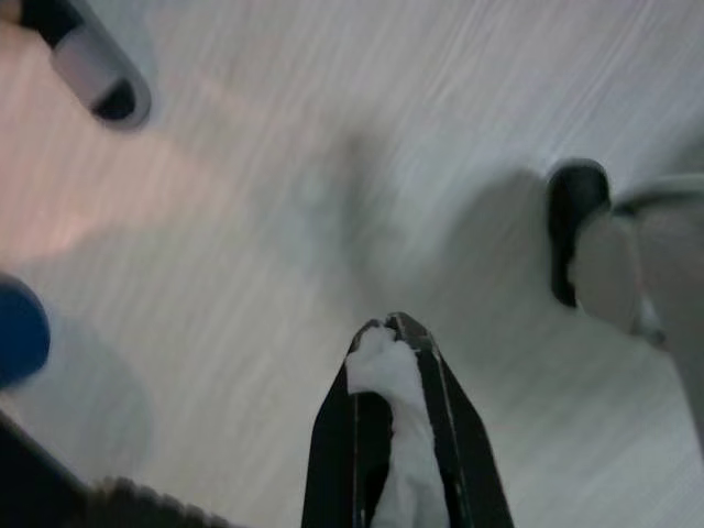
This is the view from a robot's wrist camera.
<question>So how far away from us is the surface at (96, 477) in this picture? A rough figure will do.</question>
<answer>around 87 cm</answer>
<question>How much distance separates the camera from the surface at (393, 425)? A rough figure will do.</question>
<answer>around 7 cm</answer>
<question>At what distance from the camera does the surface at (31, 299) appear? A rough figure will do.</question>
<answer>around 85 cm</answer>
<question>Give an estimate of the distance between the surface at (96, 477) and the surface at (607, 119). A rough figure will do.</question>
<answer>around 105 cm</answer>
